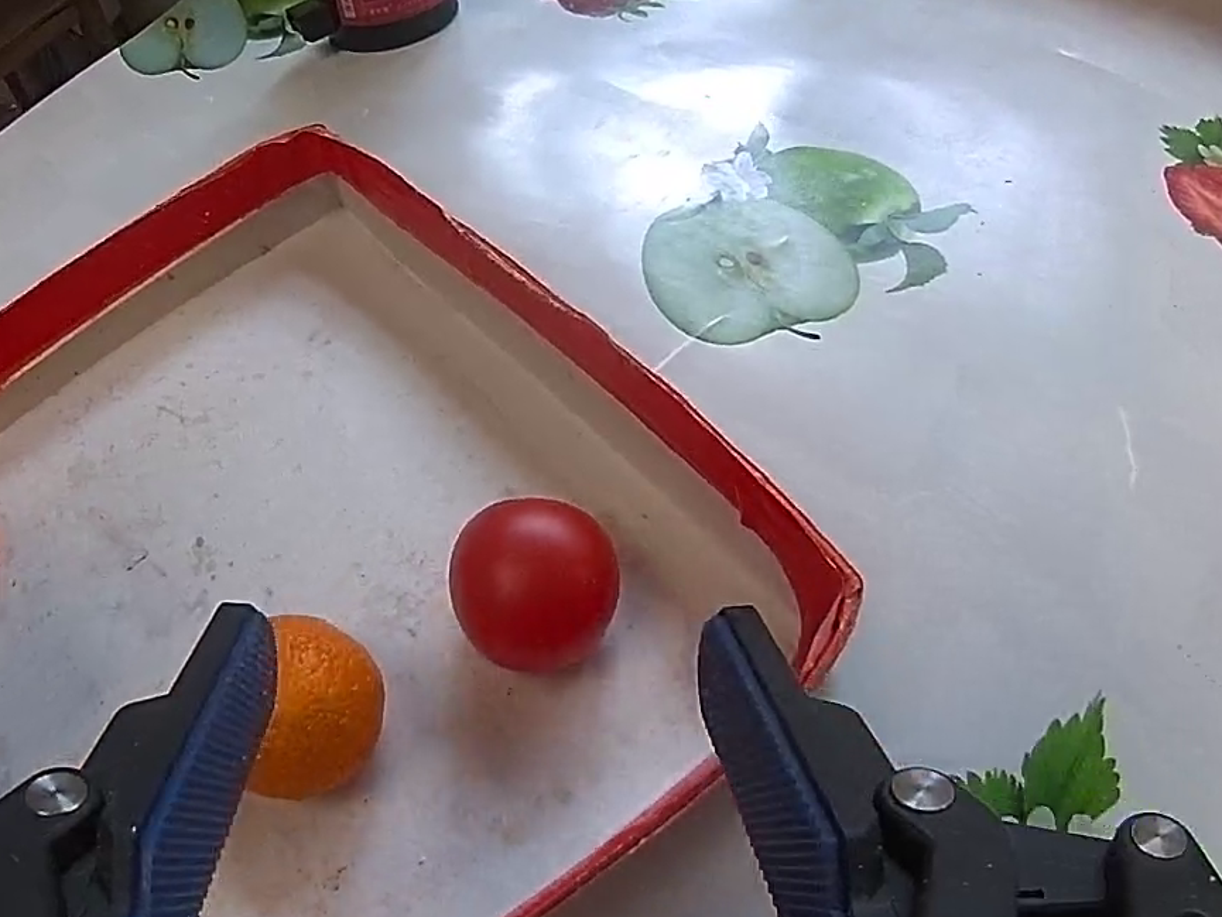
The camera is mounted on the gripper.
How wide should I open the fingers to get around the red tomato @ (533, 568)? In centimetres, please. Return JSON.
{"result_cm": 3.1}
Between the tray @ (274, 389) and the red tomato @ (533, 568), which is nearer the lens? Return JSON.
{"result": "red tomato"}
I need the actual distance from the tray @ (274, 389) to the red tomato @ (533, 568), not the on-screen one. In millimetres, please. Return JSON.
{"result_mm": 101}
